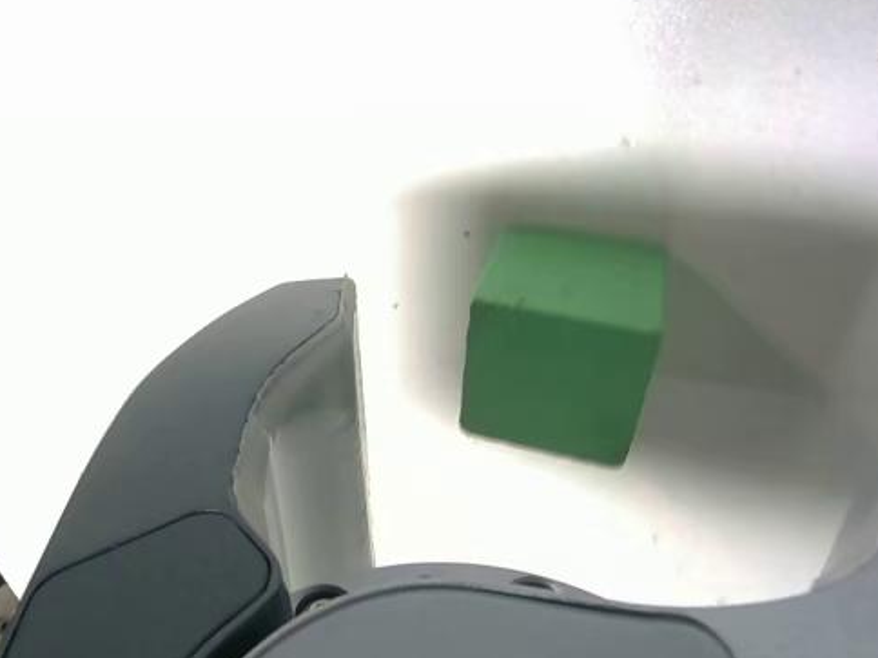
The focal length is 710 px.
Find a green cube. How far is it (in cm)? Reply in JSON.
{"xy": [565, 330], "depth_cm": 15.2}
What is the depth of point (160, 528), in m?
0.07
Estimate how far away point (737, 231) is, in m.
0.16
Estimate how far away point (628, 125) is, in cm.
16.0
